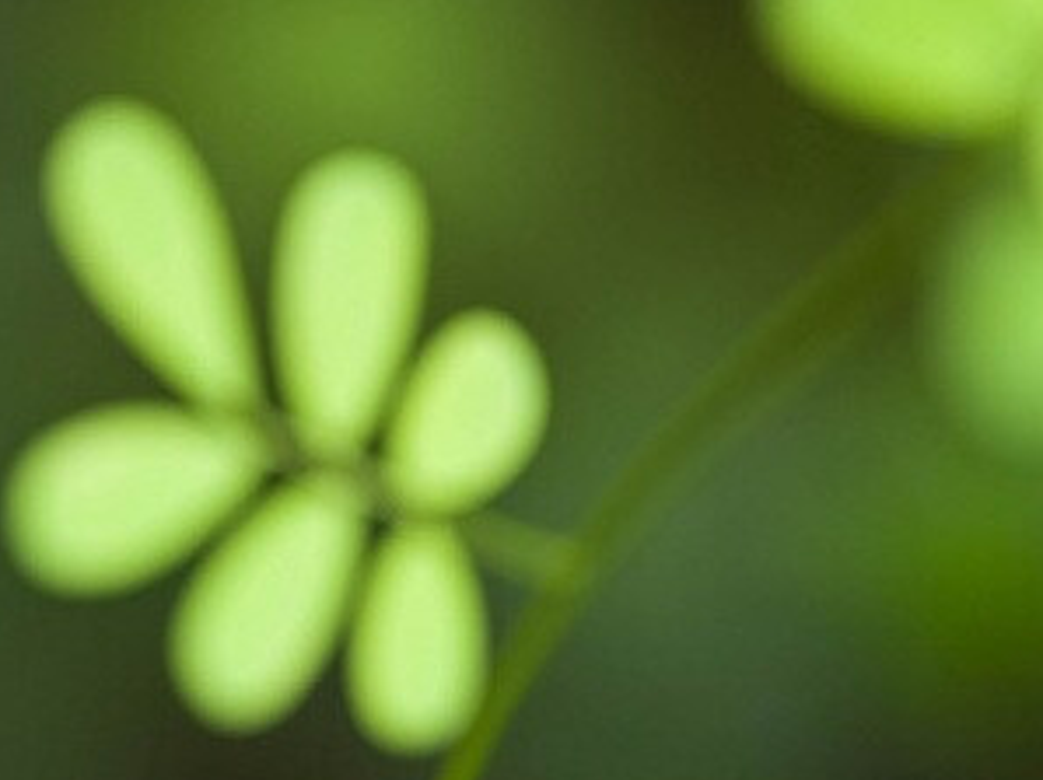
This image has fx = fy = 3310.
From the young leaf at 152,246, how far is the sprout with leaflet at 302,459 (cm)? Round it.
1cm
How far is the spot at pixel 106,201 from the spot at pixel 404,568 (cm)? Round it.
2cm
what depth is the sprout with leaflet at 302,459 at
I need it in cm. Round it.
14cm
What depth would a depth sensor at the camera report for the spot at pixel 404,568 (cm)? Round it.
15cm
